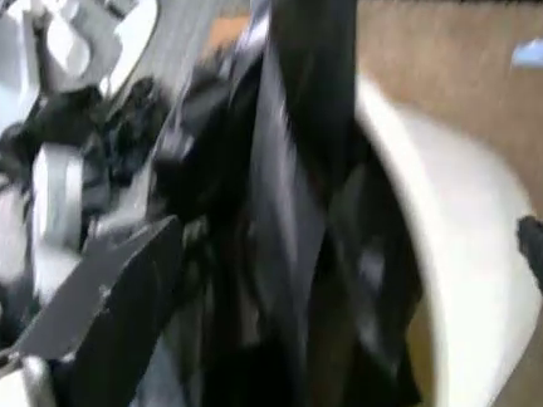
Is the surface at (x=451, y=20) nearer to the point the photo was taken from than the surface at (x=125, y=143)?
Yes.
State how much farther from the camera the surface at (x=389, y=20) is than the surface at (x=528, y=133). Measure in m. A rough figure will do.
The surface at (x=389, y=20) is more remote from the camera than the surface at (x=528, y=133) by 0.19 m.
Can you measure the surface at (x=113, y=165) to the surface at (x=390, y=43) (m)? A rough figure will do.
The Euclidean distance from the surface at (x=113, y=165) to the surface at (x=390, y=43) measures 0.72 m.
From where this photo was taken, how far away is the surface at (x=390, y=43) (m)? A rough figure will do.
The scene depth at the surface at (x=390, y=43) is 0.67 m.
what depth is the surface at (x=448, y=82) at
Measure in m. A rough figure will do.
Relative to the camera, the surface at (x=448, y=82) sits at a depth of 0.59 m.
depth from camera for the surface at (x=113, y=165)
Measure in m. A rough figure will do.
Judging by eye, the surface at (x=113, y=165) is 1.05 m from the camera.
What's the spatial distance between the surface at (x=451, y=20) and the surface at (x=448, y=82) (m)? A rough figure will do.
Between the surface at (x=451, y=20) and the surface at (x=448, y=82), the distance is 0.08 m.
